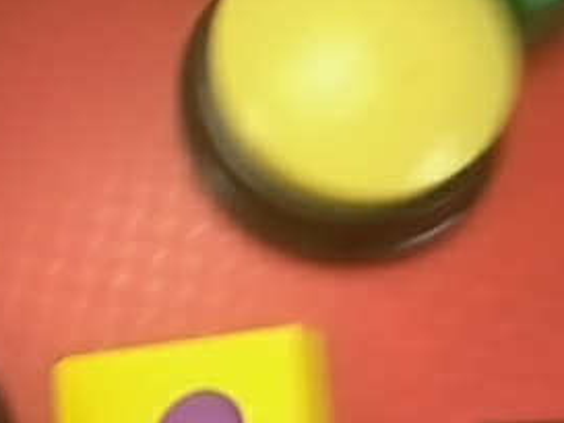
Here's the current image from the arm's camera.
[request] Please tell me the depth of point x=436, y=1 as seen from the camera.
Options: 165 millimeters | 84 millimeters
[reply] 165 millimeters
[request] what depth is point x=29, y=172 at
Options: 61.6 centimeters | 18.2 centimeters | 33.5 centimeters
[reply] 18.2 centimeters
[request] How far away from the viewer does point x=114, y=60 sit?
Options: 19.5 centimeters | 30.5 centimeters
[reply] 19.5 centimeters
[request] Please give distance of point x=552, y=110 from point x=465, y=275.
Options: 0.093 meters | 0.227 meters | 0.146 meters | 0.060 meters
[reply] 0.060 meters
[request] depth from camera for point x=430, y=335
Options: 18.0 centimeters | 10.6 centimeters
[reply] 18.0 centimeters
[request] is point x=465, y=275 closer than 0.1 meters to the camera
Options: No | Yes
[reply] No
